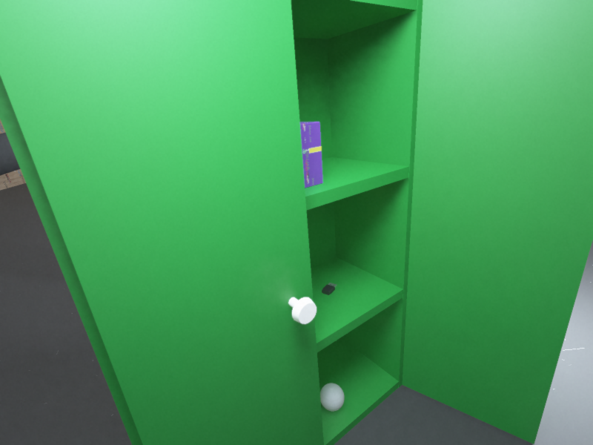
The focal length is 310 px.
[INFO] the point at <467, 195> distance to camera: 412 mm
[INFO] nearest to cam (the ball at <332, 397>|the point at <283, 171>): the point at <283, 171>
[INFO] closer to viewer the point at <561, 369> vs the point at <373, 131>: the point at <373, 131>
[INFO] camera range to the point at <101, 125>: 203 mm
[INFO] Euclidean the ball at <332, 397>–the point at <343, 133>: 447 mm
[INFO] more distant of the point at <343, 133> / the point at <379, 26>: the point at <343, 133>
